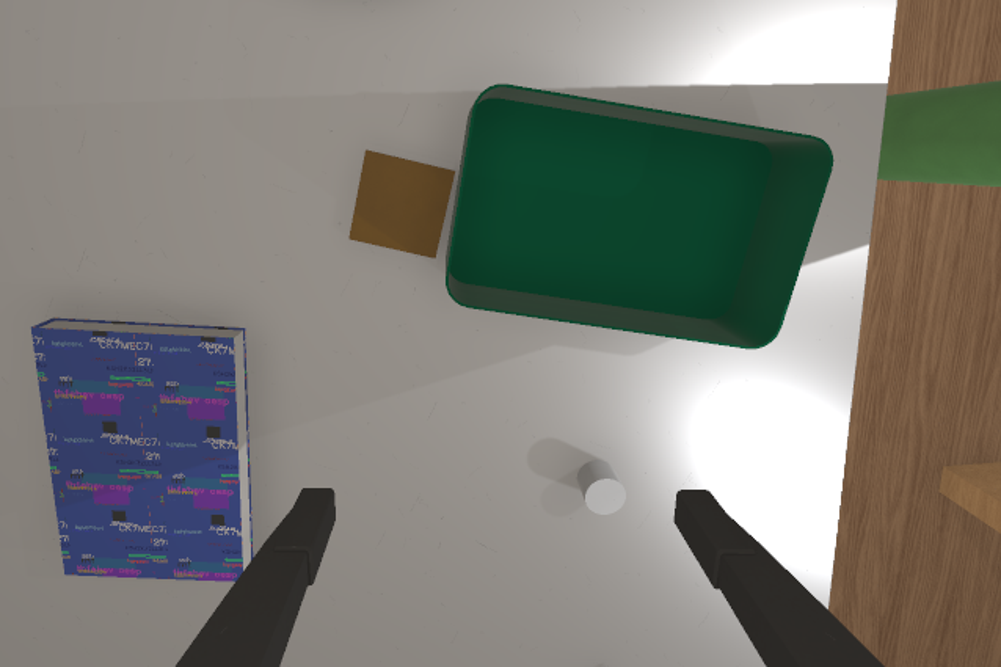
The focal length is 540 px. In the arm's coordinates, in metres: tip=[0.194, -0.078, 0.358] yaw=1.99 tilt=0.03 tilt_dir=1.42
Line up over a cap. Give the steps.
Cap: pixel (601, 487)
Where the gripper would land: (460, 251)
Error right in the picture ~ 0.119 m
Error up in the picture ~ -0.199 m
Picture right, in the arm's axes = (cos(yaw), sin(yaw)) = (cos(1.99), sin(1.99)) = (-0.407, 0.913)
Picture up, in the arm's axes = (-sin(yaw), cos(yaw)) = (-0.913, -0.407)
Move = error right * picture right + error up * picture up = 0.119 * (-0.407, 0.913) + (-0.199) * (-0.913, -0.407) = (0.133, 0.190) m
Goal = tip + move = (0.194, -0.078) + (0.133, 0.190) = (0.327, 0.112) m
Length of the move = sqrt(0.133**2 + 0.190**2) = 0.232 m
Lined up before moving (within 0.02 m)? 0.232 >= 0.02, so no
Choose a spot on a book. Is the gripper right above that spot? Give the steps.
Book: pixel (148, 448)
Where the gripper would land: (460, 251)
Error right in the picture ~ -0.259 m
Error up in the picture ~ -0.159 m
Picture right, in the arm's axes = (cos(yaw), sin(yaw)) = (cos(1.99), sin(1.99)) = (-0.407, 0.913)
Picture up, in the arm's axes = (-sin(yaw), cos(yaw)) = (-0.913, -0.407)
Move = error right * picture right + error up * picture up = -0.259 * (-0.407, 0.913) + (-0.159) * (-0.913, -0.407) = (0.251, -0.172) m
Goal = tip + move = (0.194, -0.078) + (0.251, -0.172) = (0.445, -0.250) m
Length of the move = sqrt(0.251**2 + (-0.172)**2) = 0.304 m
Lined up (within 0.02 m)? 0.304 >= 0.02, so no
